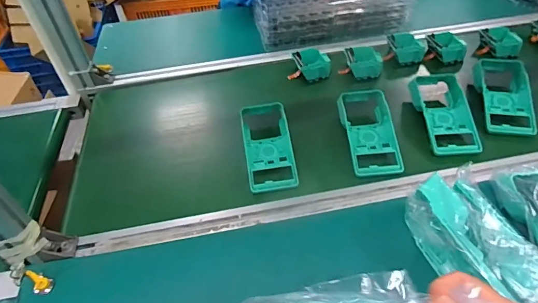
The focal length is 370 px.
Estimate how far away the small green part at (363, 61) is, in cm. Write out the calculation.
Edge pixels: (338, 71), (381, 71)
Physical size ≈ 9.5 cm
Size in pixels = 381 − 338 = 43 px
Distance = focal length × physical size ÷ size in pixels = 370 × 9.5 ÷ 43 = 81.7 cm
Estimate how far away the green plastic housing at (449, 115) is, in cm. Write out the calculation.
Edge pixels: (431, 74), (457, 154)
Physical size ≈ 15.2 cm
Size in pixels = √((457 − 431)² + (154 − 74)²) = 84 px
Distance = focal length × physical size ÷ size in pixels = 370 × 15.2 ÷ 84 = 67.0 cm
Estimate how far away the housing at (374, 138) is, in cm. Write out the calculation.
Edge pixels: (359, 90), (381, 175)
Physical size ≈ 15.5 cm
Size in pixels = √((381 − 359)² + (175 − 90)²) = 88 px
Distance = focal length × physical size ÷ size in pixels = 370 × 15.5 ÷ 88 = 65.2 cm
